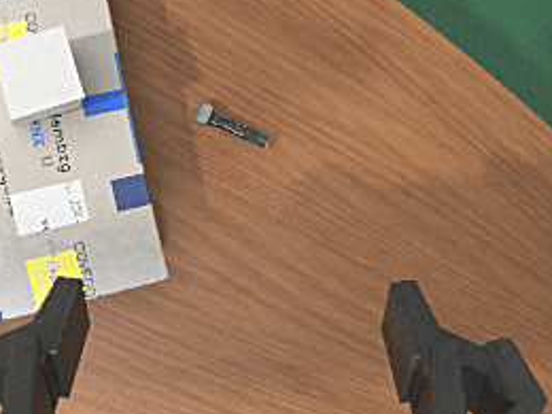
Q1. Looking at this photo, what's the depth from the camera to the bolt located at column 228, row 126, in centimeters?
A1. The estimated depth of the bolt located at column 228, row 126 from the camera is 30.1 centimeters.

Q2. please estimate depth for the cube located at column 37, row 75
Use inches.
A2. The camera is separated from the cube located at column 37, row 75 by 8.3 inches.

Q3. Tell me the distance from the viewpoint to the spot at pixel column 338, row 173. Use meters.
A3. Measured from the camera, the spot at pixel column 338, row 173 is 0.337 meters away.

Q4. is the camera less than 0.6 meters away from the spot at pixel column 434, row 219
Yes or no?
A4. Yes

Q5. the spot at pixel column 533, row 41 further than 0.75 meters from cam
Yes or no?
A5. Yes

